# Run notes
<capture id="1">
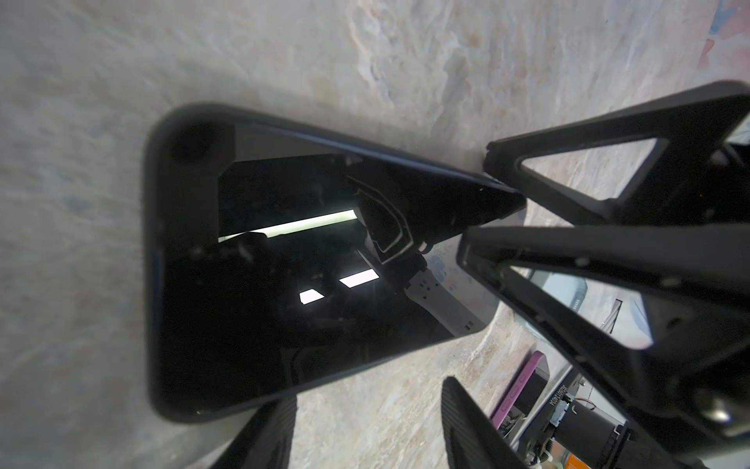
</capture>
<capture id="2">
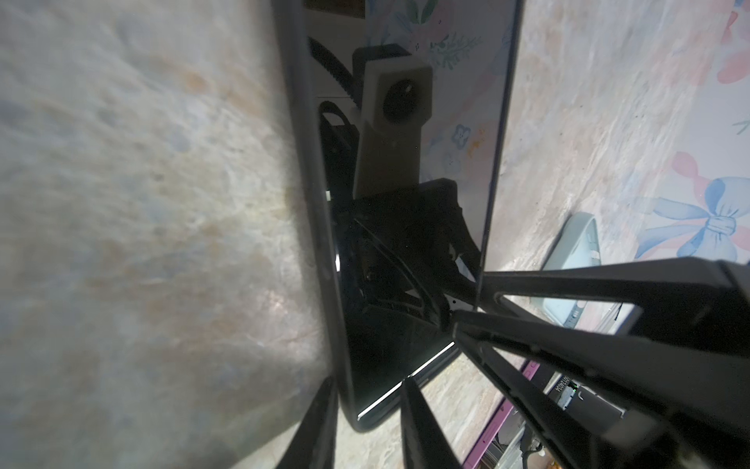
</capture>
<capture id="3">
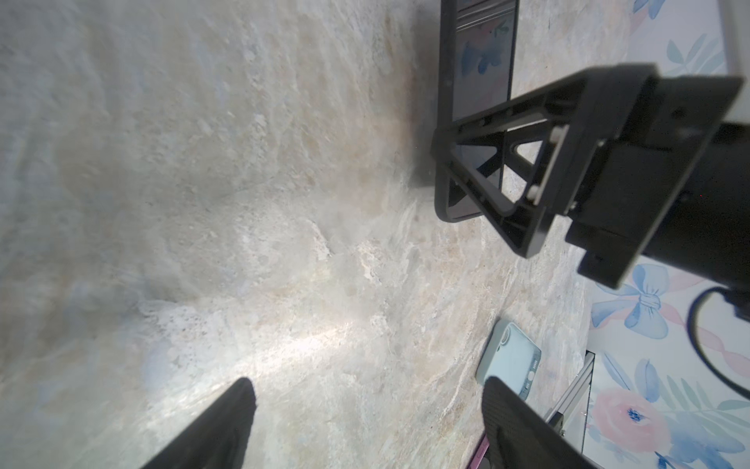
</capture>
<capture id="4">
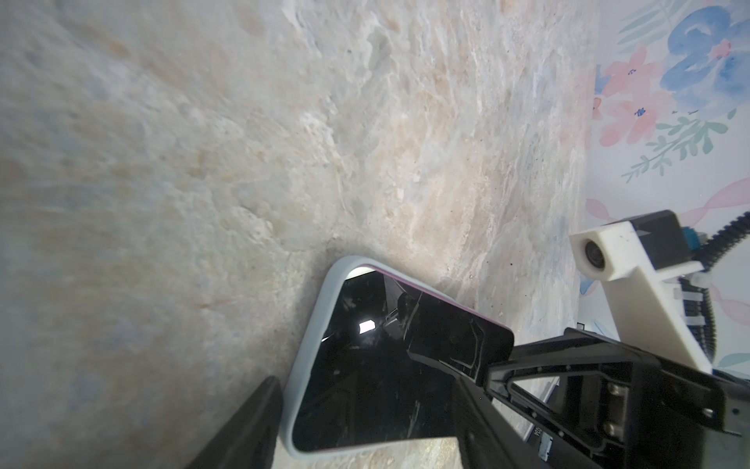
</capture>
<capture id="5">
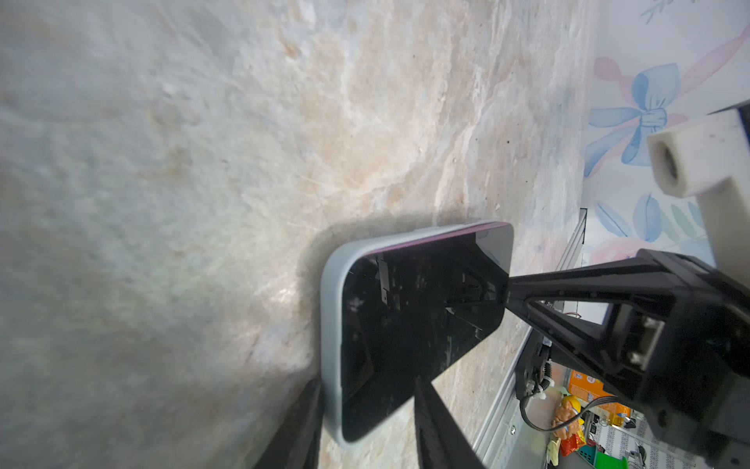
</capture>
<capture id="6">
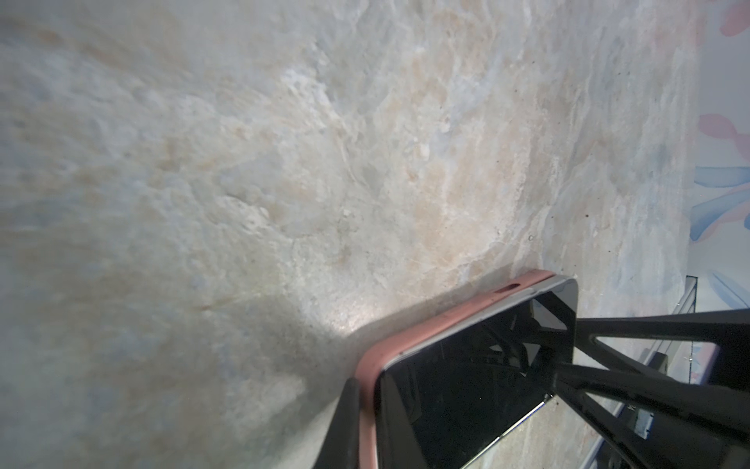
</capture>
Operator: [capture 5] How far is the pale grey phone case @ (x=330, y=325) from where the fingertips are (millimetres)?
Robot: 28
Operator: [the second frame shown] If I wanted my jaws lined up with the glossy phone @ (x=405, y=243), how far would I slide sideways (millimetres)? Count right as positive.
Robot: 14
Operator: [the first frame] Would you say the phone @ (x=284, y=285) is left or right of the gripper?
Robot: left
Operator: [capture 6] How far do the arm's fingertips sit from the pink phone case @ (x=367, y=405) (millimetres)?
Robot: 5
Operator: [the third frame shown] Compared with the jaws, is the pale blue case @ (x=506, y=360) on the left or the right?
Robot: right
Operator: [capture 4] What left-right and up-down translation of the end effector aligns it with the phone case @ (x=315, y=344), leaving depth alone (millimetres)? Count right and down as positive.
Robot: -19, -10
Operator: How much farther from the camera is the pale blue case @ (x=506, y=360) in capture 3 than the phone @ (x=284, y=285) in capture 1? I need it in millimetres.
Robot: 249
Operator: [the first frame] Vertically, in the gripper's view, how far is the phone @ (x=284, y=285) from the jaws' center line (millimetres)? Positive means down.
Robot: -40
